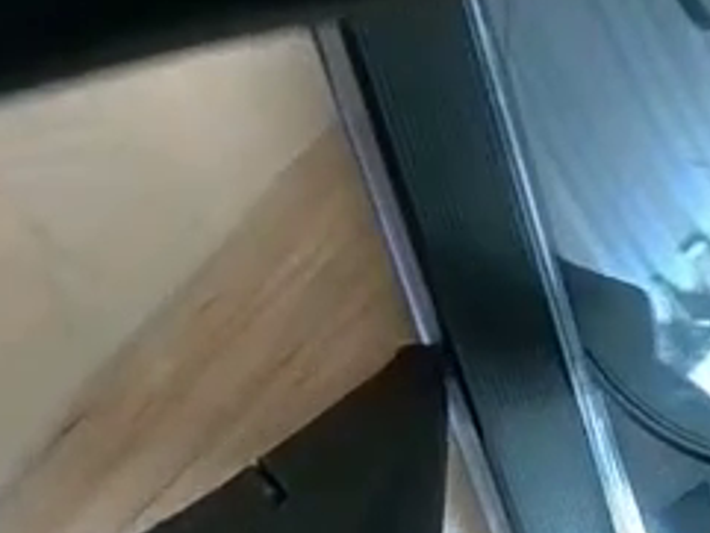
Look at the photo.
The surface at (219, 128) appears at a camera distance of 9.8 cm.
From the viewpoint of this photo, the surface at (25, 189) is 9.3 cm away.
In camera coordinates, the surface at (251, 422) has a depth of 10.8 cm.
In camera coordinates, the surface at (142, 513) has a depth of 10.5 cm.
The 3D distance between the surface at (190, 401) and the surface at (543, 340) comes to 4.0 cm.
